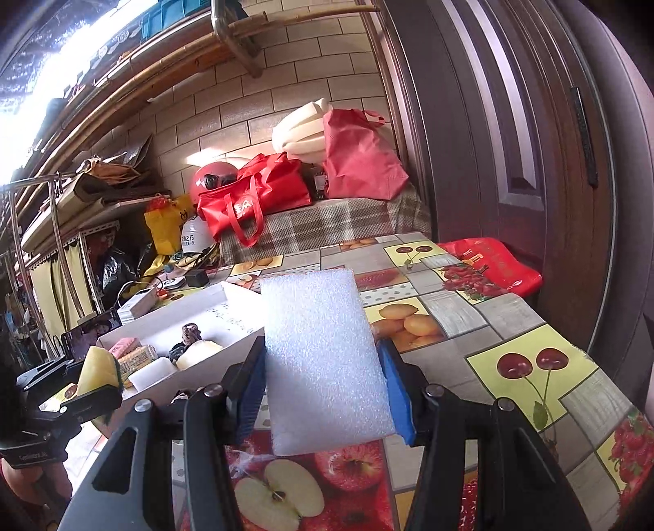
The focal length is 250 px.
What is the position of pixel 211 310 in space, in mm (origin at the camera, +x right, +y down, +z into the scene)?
(-221, 65, 462)

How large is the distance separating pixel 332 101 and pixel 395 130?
1.134ft

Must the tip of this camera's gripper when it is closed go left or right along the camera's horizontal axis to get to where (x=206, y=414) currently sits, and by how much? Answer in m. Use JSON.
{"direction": "left", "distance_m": 0.037}

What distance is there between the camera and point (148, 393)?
0.632 feet

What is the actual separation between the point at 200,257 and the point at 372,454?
966 millimetres

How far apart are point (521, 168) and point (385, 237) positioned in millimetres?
439

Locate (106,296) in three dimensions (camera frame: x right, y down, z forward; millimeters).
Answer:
(-1076, 94, 906)

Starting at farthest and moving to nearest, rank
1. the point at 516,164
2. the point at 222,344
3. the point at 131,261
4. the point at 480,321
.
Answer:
1. the point at 131,261
2. the point at 516,164
3. the point at 222,344
4. the point at 480,321

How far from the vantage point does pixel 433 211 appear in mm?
761

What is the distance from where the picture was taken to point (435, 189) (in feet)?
2.361

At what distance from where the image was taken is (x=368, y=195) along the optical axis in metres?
0.740

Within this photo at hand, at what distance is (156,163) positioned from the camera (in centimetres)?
106.6

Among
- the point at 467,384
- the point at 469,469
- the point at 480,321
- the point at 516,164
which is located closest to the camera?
the point at 469,469

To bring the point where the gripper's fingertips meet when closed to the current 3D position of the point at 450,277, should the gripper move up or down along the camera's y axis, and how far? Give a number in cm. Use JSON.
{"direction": "up", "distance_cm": 3.6}

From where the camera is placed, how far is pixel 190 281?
64.7cm

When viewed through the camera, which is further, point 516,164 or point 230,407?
point 516,164

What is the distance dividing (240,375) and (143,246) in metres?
1.233

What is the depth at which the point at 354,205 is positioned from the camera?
766 millimetres

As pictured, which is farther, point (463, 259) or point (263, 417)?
point (463, 259)

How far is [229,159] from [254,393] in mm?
1093

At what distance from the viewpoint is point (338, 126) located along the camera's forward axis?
70.7cm

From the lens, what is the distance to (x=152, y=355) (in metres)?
0.257

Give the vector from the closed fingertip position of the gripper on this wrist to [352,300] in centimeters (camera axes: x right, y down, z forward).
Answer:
(1.4, -2.5, 0.1)

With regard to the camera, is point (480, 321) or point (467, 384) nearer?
point (467, 384)

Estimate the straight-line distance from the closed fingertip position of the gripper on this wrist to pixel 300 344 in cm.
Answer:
2.4

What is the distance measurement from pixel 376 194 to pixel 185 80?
1.241 meters

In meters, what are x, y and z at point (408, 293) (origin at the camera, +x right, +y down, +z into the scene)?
(0.134, 0.025, 0.383)
